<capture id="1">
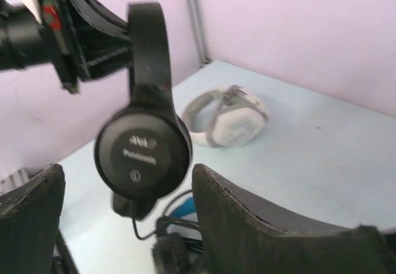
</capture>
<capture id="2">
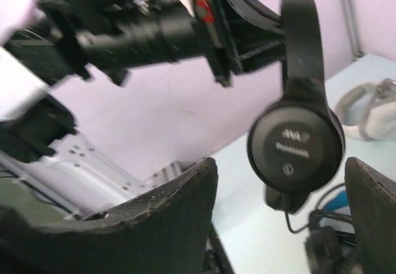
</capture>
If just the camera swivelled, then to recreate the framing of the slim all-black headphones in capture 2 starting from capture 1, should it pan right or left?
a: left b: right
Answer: a: left
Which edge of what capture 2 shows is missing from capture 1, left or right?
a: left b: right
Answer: a: left
